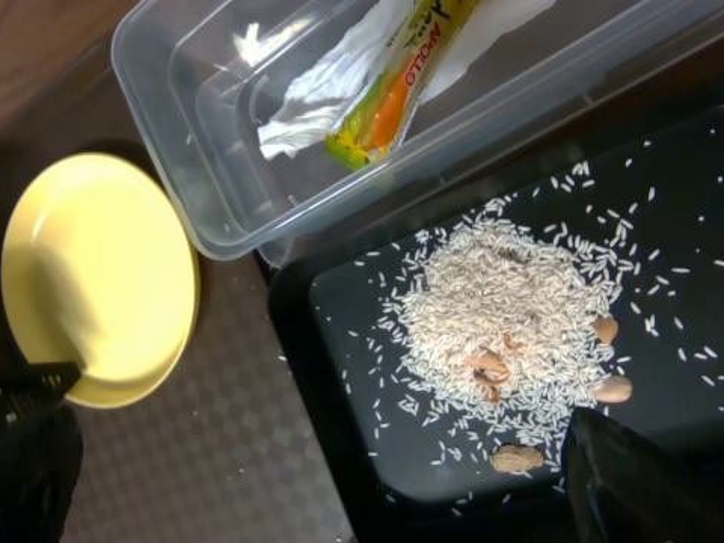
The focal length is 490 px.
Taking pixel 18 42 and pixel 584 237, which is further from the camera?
pixel 18 42

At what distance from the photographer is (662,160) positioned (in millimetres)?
257

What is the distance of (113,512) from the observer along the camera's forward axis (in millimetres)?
368

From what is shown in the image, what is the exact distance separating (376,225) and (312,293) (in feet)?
0.20

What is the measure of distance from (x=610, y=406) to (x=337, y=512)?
175 mm

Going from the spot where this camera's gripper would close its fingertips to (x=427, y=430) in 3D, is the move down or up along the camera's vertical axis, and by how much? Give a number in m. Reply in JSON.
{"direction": "down", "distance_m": 0.061}

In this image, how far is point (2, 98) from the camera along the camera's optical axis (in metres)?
0.38

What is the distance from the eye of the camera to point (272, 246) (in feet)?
1.03

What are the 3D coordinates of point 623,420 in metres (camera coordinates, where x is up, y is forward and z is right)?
(-0.078, 0.269, 0.136)

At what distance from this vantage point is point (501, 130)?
0.26 m

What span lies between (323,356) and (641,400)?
0.576 ft

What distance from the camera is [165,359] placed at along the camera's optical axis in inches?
13.48

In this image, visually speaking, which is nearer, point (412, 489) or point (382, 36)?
point (382, 36)

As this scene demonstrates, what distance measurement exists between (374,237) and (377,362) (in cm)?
7.7

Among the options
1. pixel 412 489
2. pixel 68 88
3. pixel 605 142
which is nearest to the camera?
pixel 605 142

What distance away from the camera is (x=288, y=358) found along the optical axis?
12.17 inches

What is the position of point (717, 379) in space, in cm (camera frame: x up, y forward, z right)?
(-5.3, 25.7, 17.4)

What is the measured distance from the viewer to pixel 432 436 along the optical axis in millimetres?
297

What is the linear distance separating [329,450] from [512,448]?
10.7cm

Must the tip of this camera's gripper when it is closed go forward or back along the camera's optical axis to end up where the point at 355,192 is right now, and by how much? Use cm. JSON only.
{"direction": "forward", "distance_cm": 11.3}

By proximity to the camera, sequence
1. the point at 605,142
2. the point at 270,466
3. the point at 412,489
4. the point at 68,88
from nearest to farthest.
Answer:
1. the point at 605,142
2. the point at 412,489
3. the point at 270,466
4. the point at 68,88

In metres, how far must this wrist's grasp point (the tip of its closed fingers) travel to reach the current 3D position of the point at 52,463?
0.05

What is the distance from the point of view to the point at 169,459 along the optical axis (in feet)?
1.15

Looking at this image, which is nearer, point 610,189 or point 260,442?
point 610,189

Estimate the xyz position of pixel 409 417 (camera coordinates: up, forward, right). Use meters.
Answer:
(-0.088, 0.300, 0.028)

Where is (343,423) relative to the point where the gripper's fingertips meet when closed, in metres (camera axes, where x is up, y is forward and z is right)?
(-0.062, 0.216, -0.003)

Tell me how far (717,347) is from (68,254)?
420 millimetres
